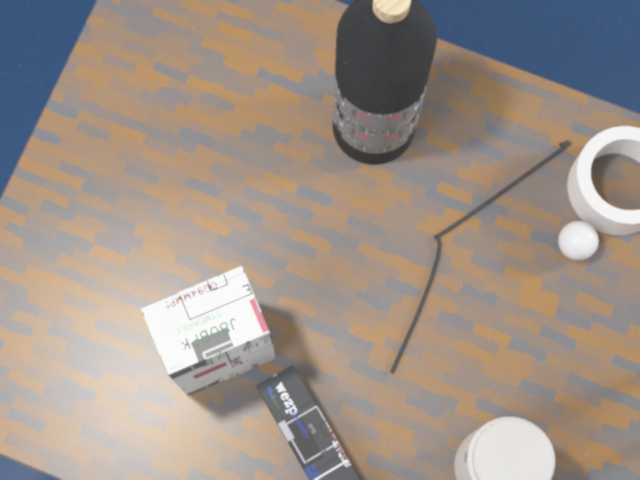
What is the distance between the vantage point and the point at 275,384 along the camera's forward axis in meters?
1.152

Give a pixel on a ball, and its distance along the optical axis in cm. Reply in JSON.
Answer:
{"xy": [578, 240], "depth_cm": 118.9}

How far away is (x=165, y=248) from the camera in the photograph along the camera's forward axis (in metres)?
1.225

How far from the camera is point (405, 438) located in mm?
1180

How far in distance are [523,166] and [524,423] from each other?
0.310 meters

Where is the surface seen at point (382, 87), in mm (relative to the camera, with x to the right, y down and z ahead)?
(54, -133, 1030)

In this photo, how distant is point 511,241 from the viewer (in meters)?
1.228

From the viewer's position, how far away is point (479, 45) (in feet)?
6.636

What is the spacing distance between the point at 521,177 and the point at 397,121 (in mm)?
187

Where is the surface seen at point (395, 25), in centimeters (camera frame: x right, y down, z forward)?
(6.2, -17.6, 97.3)

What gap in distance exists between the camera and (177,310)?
1042 millimetres

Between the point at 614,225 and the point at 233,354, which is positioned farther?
the point at 614,225

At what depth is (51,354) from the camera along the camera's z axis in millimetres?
1199

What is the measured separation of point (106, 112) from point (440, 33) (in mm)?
908

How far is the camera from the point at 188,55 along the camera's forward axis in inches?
50.25

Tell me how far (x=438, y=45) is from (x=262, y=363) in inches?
15.46

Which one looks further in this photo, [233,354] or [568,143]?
[568,143]
